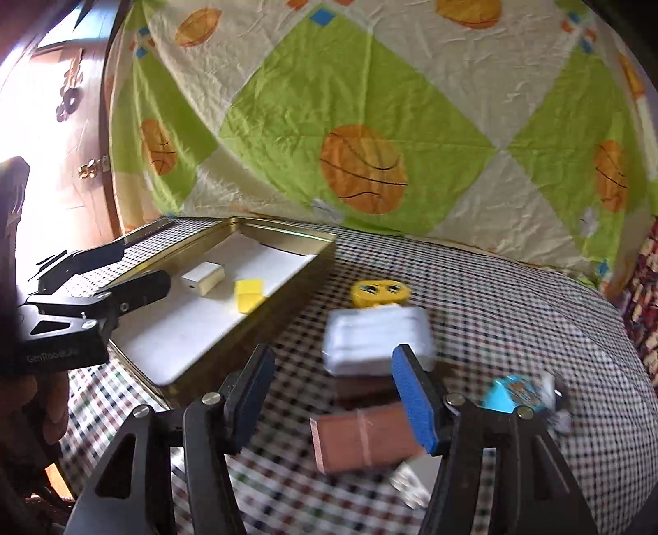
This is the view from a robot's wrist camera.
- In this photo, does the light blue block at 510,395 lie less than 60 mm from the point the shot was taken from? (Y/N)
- N.
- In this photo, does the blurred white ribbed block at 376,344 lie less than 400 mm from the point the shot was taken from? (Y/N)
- Y.
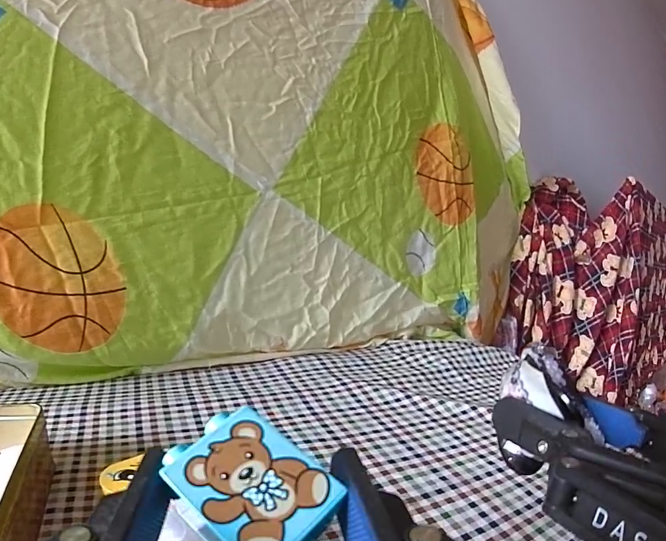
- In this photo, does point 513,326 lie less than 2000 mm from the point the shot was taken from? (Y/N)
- Y.
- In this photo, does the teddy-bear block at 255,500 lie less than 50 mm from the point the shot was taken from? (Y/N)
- N.
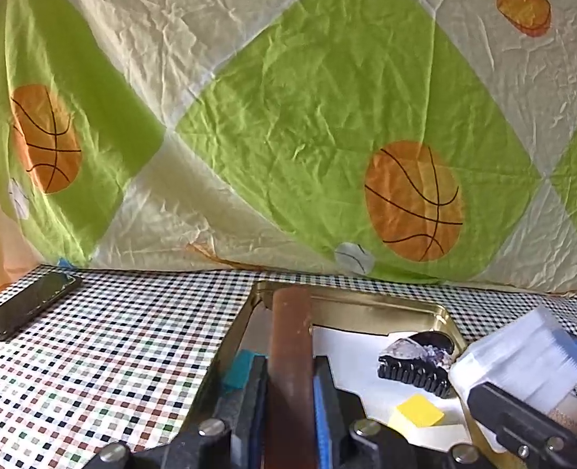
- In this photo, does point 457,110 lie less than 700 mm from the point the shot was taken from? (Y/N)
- Y.
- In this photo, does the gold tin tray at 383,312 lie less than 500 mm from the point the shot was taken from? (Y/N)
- Y.
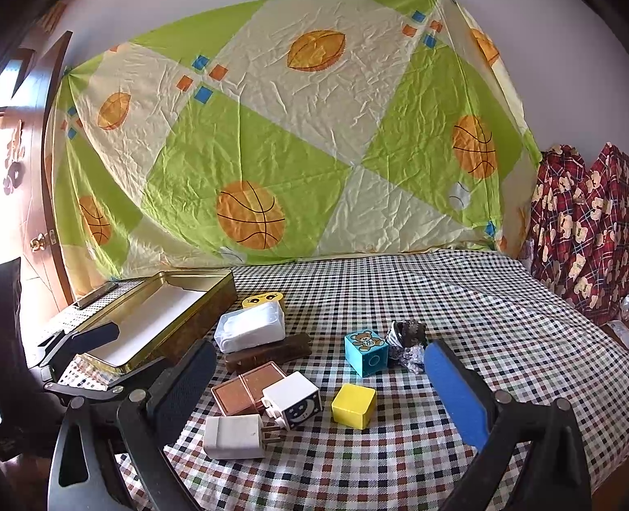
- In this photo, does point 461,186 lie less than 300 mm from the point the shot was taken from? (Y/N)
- N.
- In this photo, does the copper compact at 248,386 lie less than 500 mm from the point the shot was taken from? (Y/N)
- Y.
